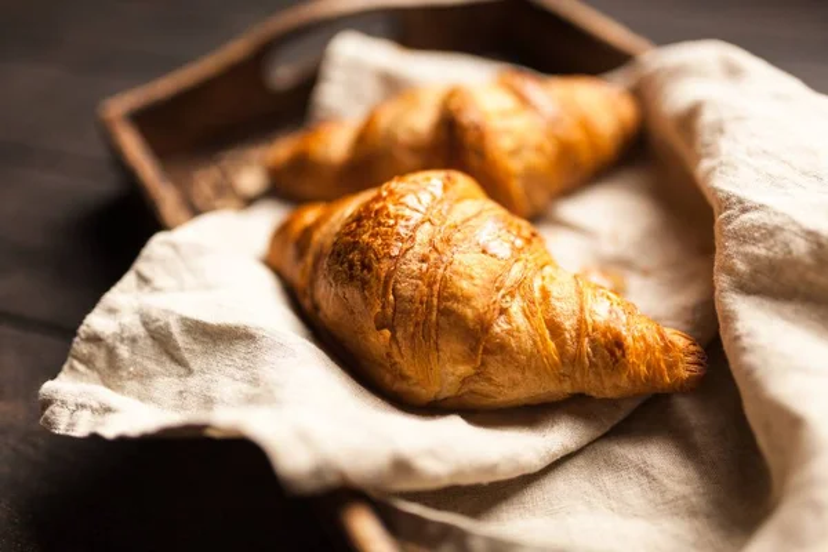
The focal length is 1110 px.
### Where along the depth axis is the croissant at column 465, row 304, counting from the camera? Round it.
33 centimeters

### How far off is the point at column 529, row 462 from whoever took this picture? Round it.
33 centimeters

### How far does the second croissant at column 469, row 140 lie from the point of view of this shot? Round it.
41 centimeters

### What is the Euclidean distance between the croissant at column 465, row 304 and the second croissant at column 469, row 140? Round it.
9 centimeters

